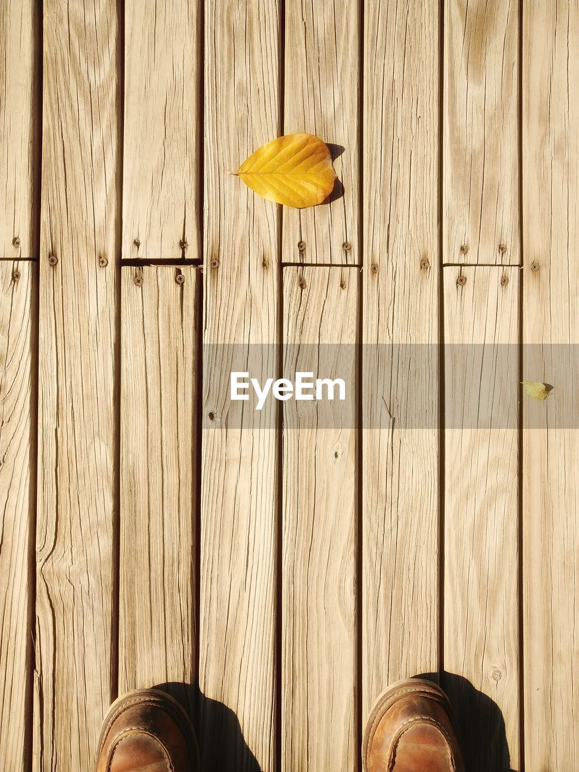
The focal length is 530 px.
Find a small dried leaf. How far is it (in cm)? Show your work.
Position in the image: (291, 170)
Opposite edges: (237, 170), (335, 172)
Span in pixels = √((335 − 237)² + (172 − 170)²) = 98 px
True span ≈ 11.4 cm
Depth = focal length × true span / span in pixels = 530 × 11.4 / 98 = 61.7 cm
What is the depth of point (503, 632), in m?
0.627
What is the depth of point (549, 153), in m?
0.646
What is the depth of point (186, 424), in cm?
62.7
